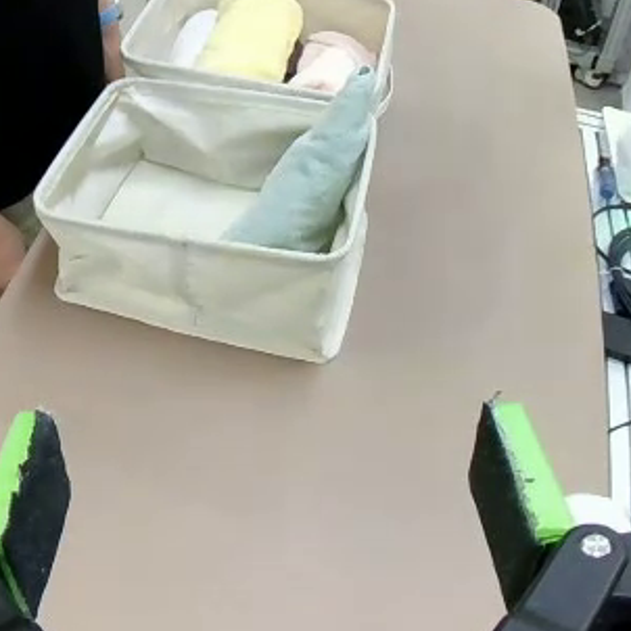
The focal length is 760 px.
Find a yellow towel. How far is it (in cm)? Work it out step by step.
Position in the image: (260, 19)
Opposite edges: (217, 20), (293, 49)
Apparent span = √((293 - 217)² + (49 - 20)²) = 81 px
Physical span ≈ 9.4 cm
Distance = focal length · physical span / apparent span = 760 · 9.4 / 81 = 88.2 cm
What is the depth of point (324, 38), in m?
0.915
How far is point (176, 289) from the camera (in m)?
0.655
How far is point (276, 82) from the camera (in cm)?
81.9
